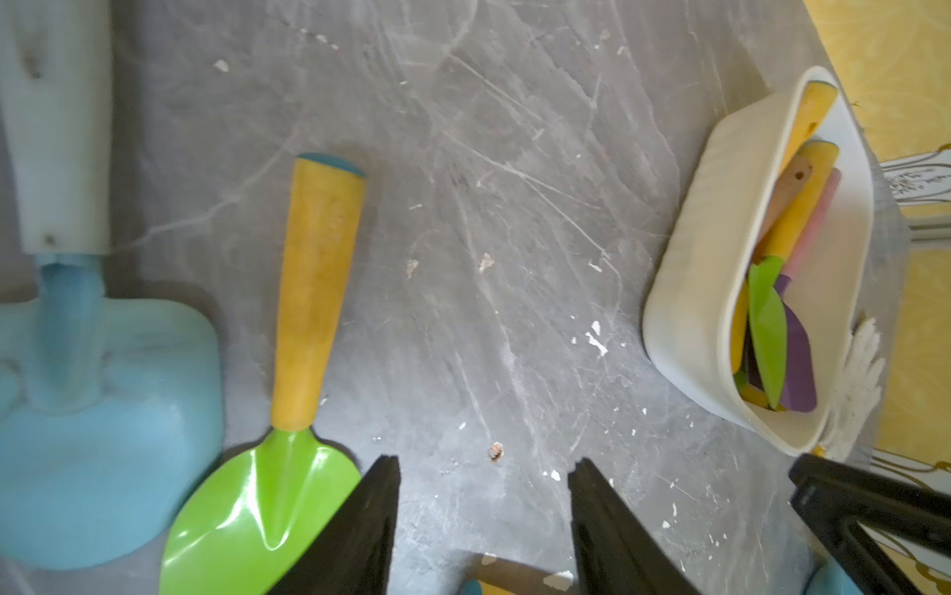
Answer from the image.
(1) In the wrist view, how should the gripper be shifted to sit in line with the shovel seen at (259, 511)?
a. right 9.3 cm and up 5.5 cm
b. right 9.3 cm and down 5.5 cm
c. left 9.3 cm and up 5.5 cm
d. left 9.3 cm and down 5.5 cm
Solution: d.
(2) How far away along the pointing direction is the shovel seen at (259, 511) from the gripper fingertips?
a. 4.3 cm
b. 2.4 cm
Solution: b.
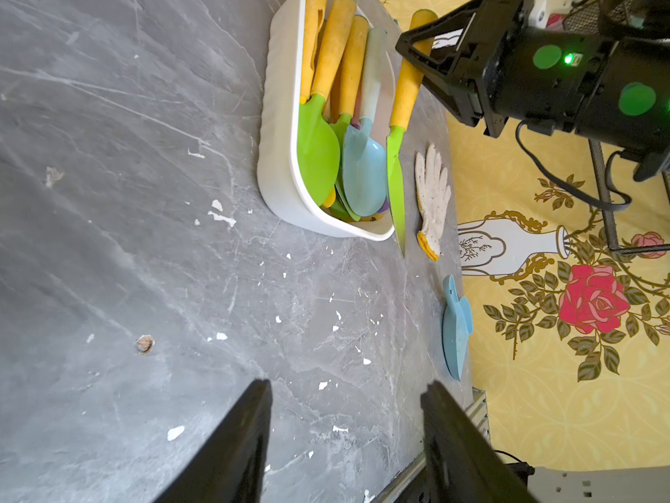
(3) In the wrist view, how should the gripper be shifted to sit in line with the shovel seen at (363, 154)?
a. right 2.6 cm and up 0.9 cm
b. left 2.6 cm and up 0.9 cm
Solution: a.
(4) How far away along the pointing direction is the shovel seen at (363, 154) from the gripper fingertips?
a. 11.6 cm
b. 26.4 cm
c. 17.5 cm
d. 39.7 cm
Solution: b.
